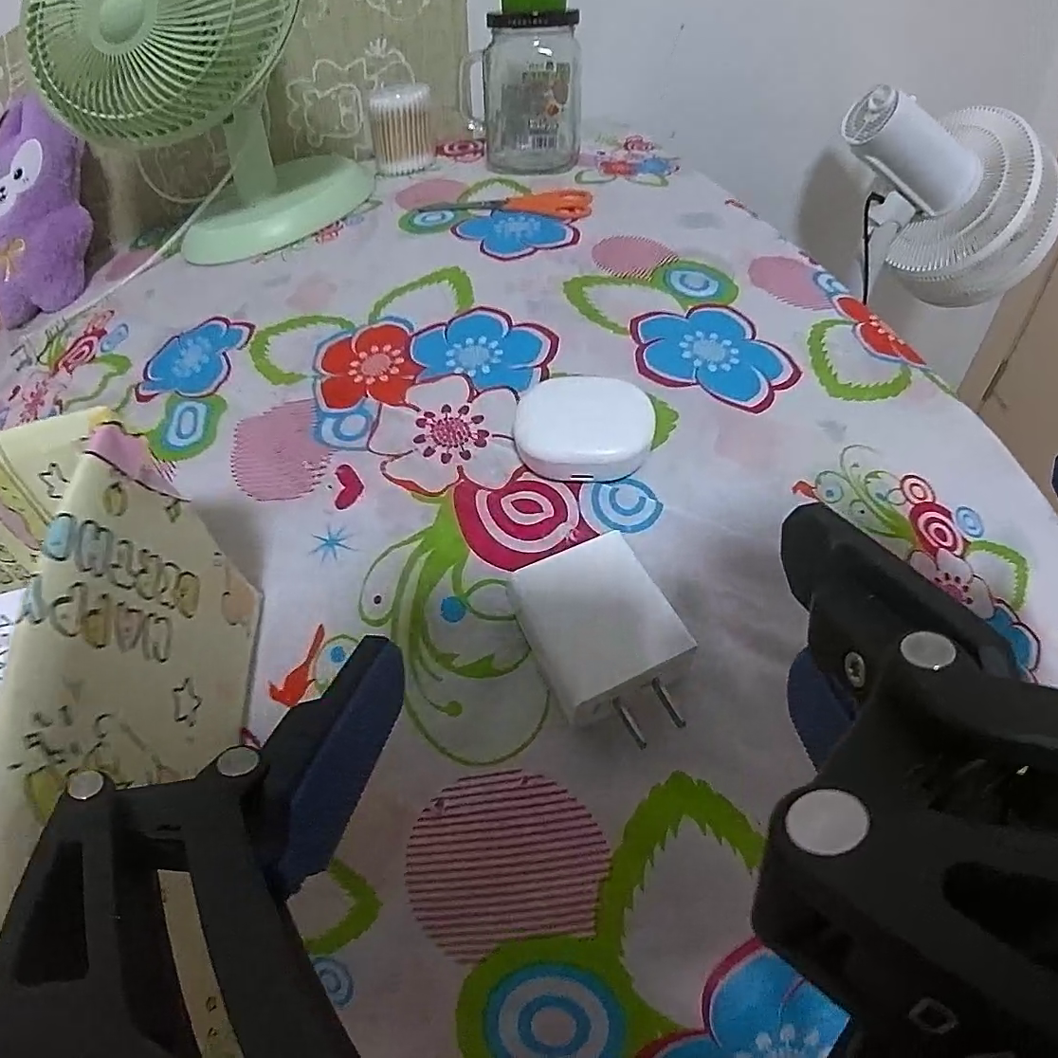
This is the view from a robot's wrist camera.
If this photo were flipped top-to-bottom, on which side would the white floor fan appear, right or left? Answer in JSON. -> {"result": "right"}
In a horizontally flipped copy of this photo, which side would the white floor fan be on compared with the white plug charger, right or left? Answer in JSON. -> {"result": "left"}
Which of the white floor fan or the white plug charger survives longer if the picture is cropped downward from its top? Answer in JSON. -> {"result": "the white plug charger"}
In the picture, is moving to the yellow patterned paper box @ (x=141, y=593) from the centre a move towards or away from the right edge? Answer in JSON. -> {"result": "away from"}
